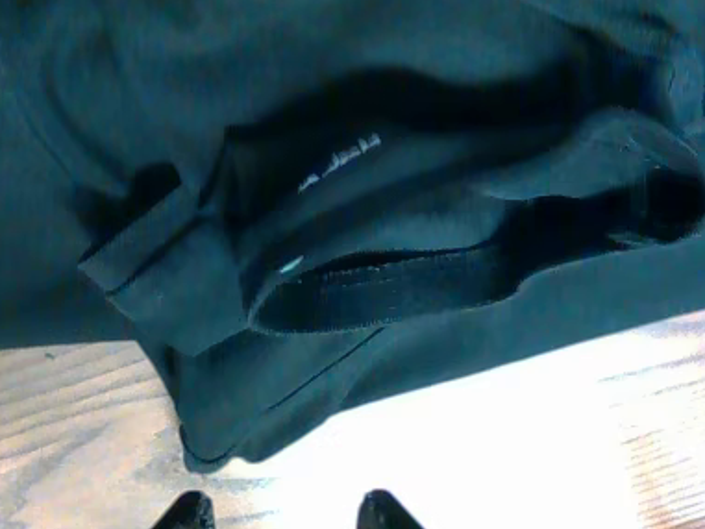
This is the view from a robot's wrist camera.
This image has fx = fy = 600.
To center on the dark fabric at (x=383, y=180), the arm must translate right.
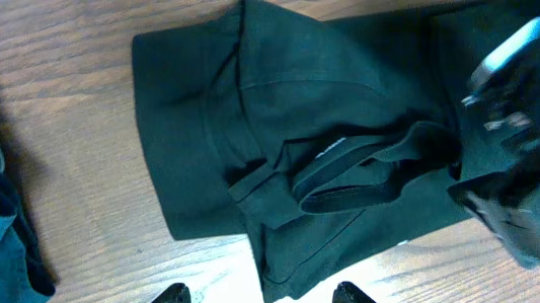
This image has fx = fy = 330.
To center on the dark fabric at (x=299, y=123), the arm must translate right.
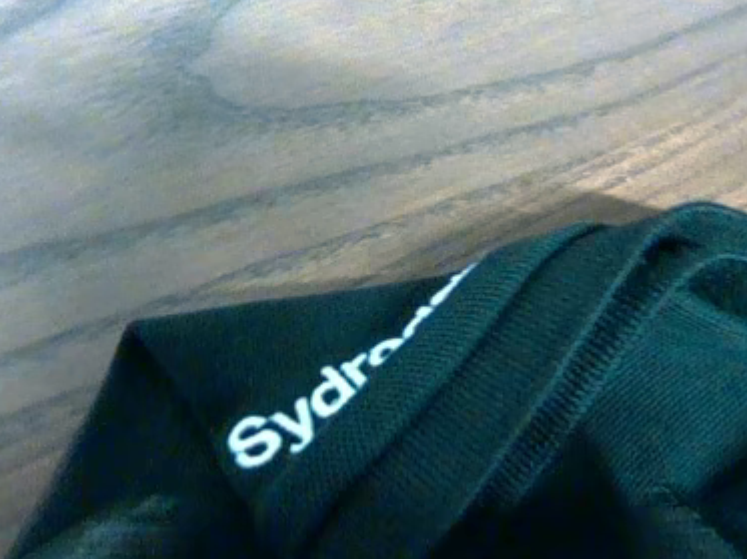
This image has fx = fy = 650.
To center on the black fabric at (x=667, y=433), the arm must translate right.
